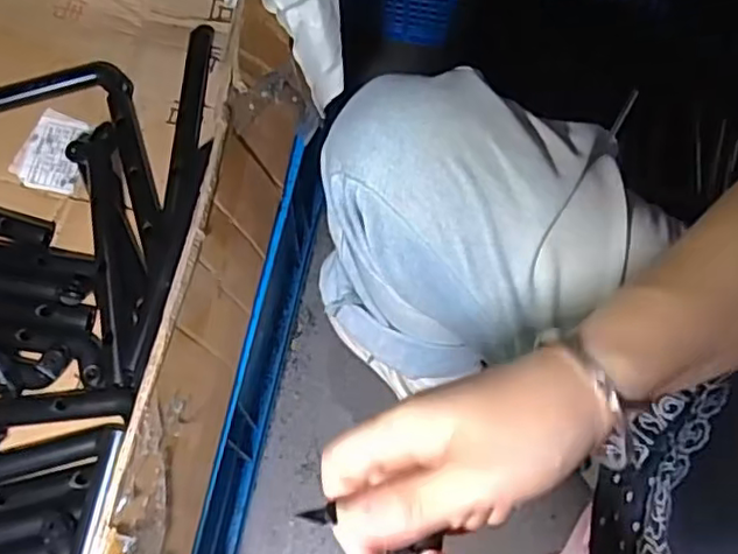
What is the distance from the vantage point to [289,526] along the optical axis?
79.7 centimetres

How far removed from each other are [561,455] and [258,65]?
1.443 ft

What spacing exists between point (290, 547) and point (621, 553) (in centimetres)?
45.2

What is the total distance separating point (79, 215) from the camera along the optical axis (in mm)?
668

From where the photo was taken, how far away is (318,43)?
0.67 metres

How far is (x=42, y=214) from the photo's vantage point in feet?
2.20

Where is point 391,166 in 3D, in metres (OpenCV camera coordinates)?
(0.014, -0.070, 0.440)

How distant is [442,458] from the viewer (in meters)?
0.30

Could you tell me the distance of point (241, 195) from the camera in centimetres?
61.4

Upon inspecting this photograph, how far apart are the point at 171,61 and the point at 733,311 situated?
0.60m

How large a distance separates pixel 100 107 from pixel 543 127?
0.47 metres

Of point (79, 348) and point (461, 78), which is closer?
point (461, 78)

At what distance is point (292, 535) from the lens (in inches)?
31.44

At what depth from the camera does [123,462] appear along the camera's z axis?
0.46 metres

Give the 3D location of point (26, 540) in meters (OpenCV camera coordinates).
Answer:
(-0.263, 0.201, 0.541)

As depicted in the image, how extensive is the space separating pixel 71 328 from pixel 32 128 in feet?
0.75

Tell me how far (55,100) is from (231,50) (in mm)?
236

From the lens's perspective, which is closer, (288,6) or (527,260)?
(527,260)

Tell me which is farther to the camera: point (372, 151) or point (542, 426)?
point (372, 151)

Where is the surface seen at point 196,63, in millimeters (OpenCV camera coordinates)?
(-180, -222, 705)

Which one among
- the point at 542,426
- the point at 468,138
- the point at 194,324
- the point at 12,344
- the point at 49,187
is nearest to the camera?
the point at 542,426

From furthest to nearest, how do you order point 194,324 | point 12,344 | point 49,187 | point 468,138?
point 49,187, point 12,344, point 194,324, point 468,138

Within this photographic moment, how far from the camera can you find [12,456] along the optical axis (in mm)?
571
